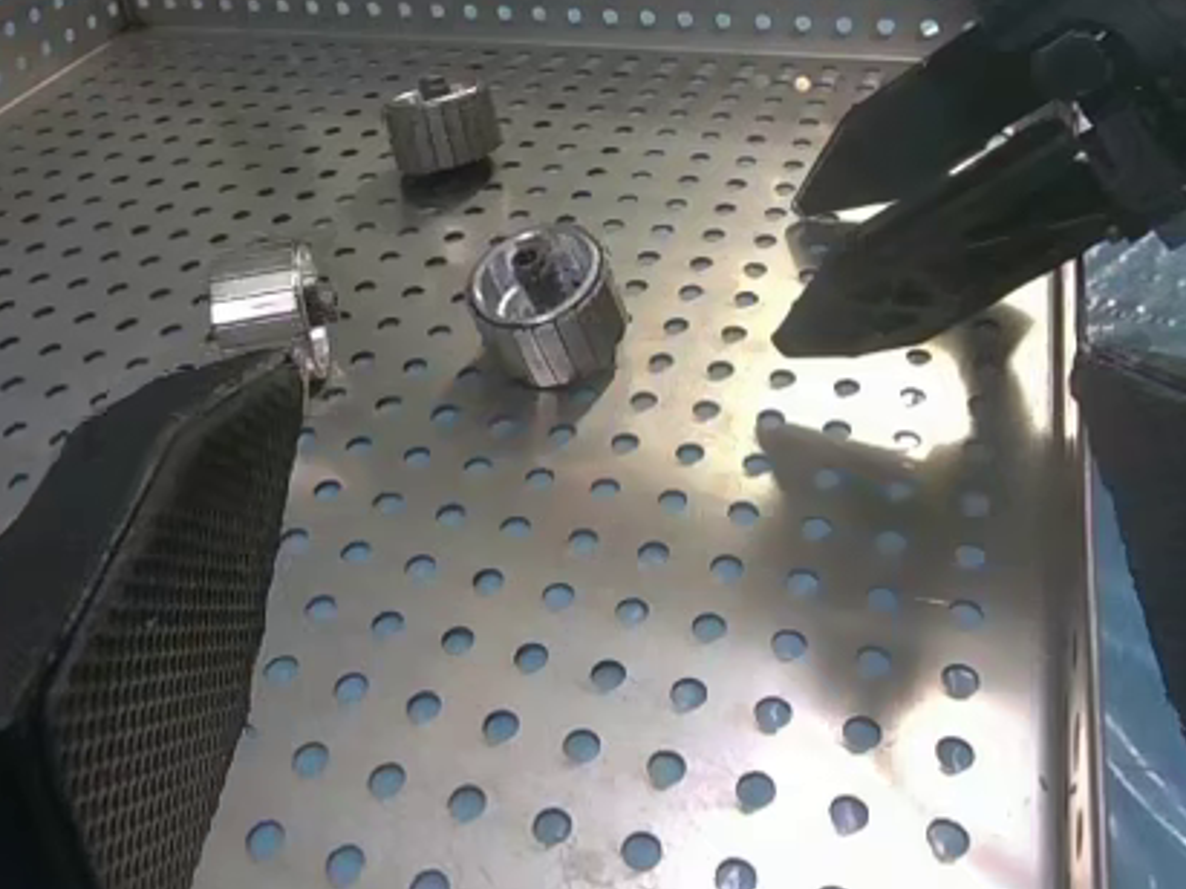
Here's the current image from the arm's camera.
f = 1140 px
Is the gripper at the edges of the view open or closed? It is open.
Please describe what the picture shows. Dark gripper fingers are positioned over a shiny, perforated metal tray on which three small, ridged, silver cylindrical parts rest.
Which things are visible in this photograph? Ridged silver knob-like parts, a perforated metal tray, dark gripper fingers and a blue surface are visible.
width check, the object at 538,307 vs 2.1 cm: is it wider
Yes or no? yes
